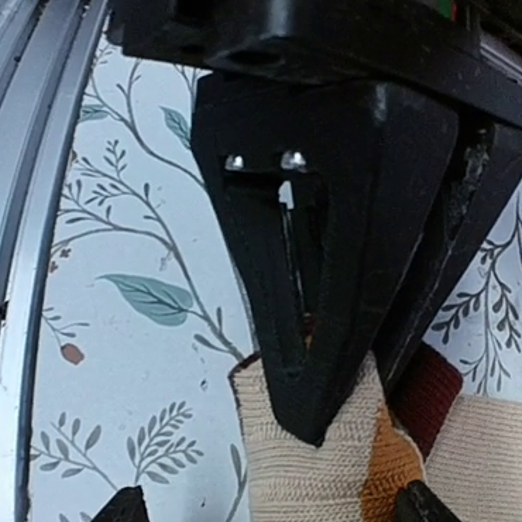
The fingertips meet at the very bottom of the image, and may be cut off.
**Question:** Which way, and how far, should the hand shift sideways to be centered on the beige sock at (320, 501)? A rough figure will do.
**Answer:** 1 centimetre right.

